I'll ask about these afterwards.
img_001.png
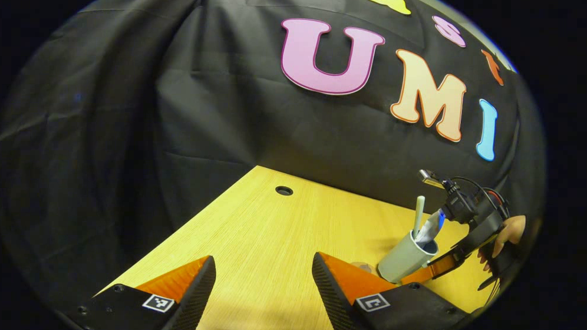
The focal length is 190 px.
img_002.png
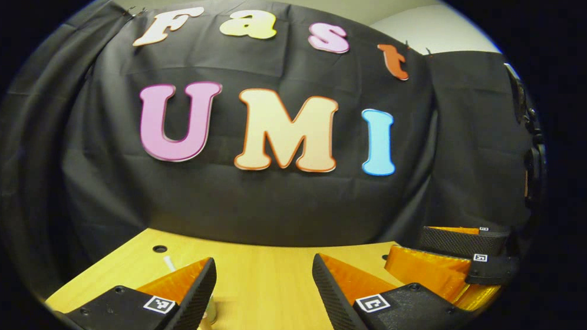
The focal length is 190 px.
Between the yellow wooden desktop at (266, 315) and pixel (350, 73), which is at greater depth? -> Pixel (350, 73).
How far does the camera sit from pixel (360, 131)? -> 26.1in.
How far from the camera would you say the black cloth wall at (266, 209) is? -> 24.6in.
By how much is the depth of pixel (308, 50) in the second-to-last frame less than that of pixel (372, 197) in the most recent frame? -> 7.9in.
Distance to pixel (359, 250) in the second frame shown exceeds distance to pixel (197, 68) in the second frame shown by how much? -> 4.7in.
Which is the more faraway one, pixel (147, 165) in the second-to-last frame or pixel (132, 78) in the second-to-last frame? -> Pixel (147, 165) in the second-to-last frame.
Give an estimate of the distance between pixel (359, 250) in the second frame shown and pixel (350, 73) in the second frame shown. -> 30.9in.
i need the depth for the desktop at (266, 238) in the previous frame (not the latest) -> 13.1in.
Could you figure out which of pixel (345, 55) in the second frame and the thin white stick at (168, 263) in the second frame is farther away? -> Pixel (345, 55) in the second frame.
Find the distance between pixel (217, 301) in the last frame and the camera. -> 11.9in.
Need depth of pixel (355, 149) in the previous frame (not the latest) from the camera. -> 23.6in.
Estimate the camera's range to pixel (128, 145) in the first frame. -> 17.6in.
